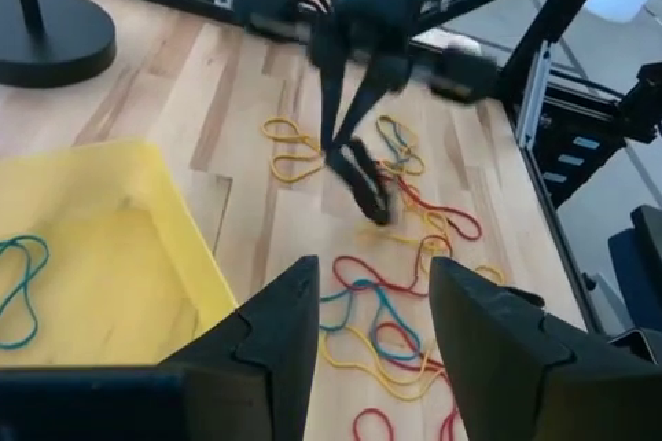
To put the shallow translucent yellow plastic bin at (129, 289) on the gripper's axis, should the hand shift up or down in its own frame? Down
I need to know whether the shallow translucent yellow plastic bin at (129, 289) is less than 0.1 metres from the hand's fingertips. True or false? False
